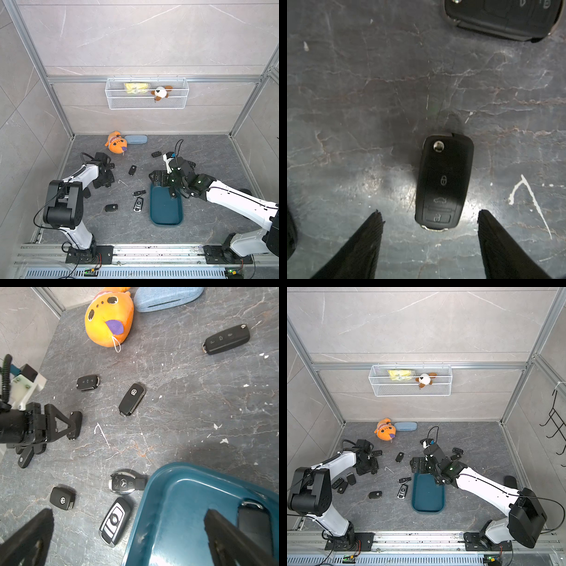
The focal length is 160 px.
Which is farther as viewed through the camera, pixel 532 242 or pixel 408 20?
pixel 532 242

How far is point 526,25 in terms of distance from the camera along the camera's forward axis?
0.08 meters

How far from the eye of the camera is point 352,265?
6.3 cm

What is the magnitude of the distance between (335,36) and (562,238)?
0.23 metres

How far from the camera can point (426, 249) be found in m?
0.13

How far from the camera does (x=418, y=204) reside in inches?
4.07

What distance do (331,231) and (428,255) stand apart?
7.9 cm

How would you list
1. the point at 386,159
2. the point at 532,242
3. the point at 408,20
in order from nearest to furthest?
1. the point at 408,20
2. the point at 386,159
3. the point at 532,242

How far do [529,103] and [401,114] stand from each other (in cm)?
8.8

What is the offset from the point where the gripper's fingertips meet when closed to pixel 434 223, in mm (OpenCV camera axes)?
(3, 6, 11)

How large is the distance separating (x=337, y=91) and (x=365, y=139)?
0.106 feet

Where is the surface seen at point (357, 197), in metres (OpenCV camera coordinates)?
(-0.050, 0.039, 0.116)

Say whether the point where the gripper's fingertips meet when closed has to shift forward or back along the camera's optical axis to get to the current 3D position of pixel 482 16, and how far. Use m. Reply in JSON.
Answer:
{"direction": "back", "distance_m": 0.018}

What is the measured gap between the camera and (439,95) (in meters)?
0.10

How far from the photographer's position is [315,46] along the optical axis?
0.09 metres

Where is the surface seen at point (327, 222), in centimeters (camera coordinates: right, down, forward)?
(-7.4, 5.8, 12.0)

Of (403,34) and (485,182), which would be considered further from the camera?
(485,182)

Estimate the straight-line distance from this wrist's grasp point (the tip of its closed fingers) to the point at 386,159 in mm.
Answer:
48

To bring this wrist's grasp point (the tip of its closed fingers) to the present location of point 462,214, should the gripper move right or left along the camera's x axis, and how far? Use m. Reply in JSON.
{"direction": "right", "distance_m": 0.027}

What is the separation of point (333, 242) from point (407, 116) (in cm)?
10.9

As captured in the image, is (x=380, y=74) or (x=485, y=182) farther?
(x=485, y=182)

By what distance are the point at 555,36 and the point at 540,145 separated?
6.9 cm

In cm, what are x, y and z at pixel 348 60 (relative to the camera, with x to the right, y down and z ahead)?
(-4.7, -4.5, 9.3)

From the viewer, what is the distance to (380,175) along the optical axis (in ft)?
0.37

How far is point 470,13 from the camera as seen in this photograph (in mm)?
78

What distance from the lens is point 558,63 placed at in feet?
0.33

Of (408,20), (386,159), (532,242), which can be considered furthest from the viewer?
(532,242)
